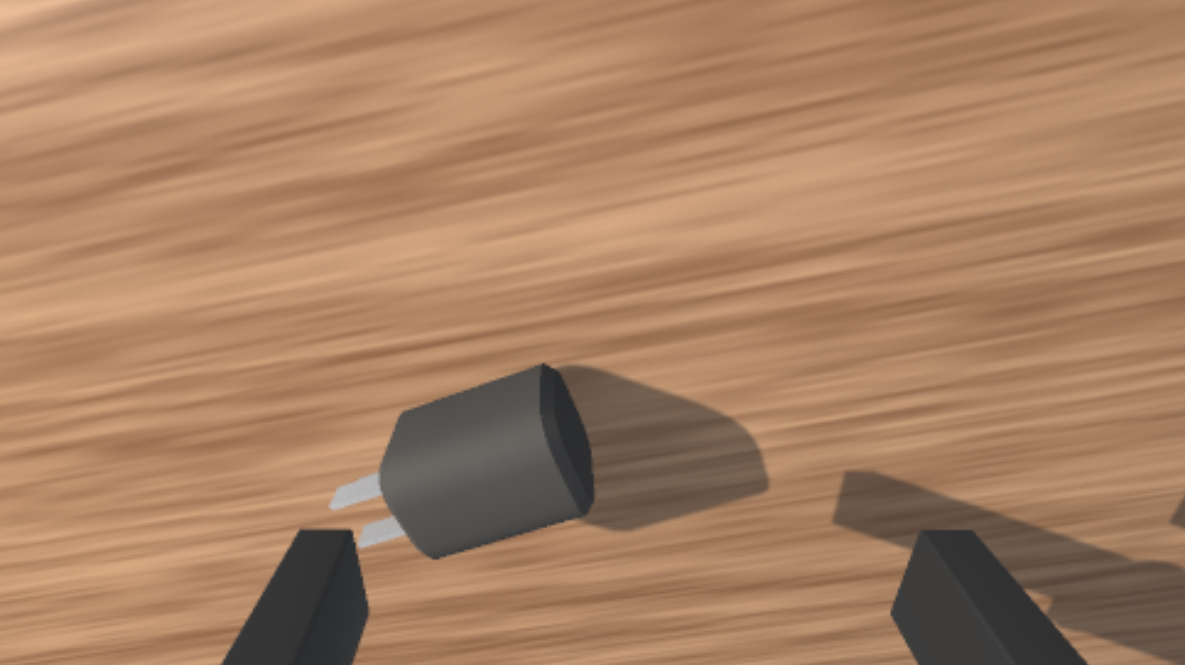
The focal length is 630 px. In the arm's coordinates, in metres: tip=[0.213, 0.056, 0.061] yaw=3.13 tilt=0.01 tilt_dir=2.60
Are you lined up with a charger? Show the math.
Charger: pixel (482, 467)
Spot straight below the gripper: (602, 353)
Gap right in the picture: about -0.026 m
Gap up in the picture: about -0.009 m
Picture right, in the arm's axes = (cos(yaw), sin(yaw)) = (cos(3.13), sin(3.13)) = (-1.000, 0.012)
Picture up, in the arm's axes = (-sin(yaw), cos(yaw)) = (-0.012, -1.000)
Move = gap right * picture right + gap up * picture up = -0.026 * (-1.000, 0.012) + (-0.009) * (-0.012, -1.000) = (0.026, 0.009) m
Target = tip + move = (0.213, 0.056) + (0.026, 0.009) = (0.239, 0.065) m
Distance to move = sqrt(0.026^2 + 0.009^2) = 0.028 m
Lined up (within 0.02 m)? 0.028 >= 0.02, so no
